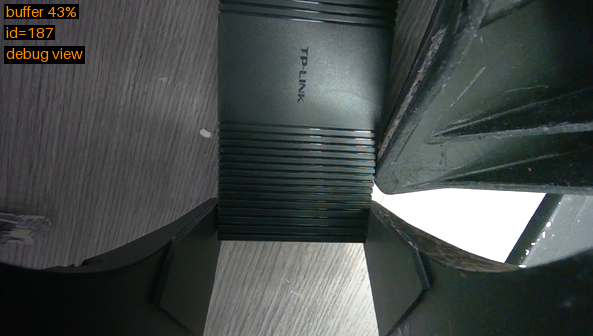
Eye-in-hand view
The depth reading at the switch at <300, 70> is 113 millimetres.
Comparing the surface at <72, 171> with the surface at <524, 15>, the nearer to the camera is the surface at <524, 15>.
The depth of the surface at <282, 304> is 173 millimetres.
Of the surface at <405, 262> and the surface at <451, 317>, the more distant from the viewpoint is the surface at <405, 262>.
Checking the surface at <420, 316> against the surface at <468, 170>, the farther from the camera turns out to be the surface at <468, 170>.
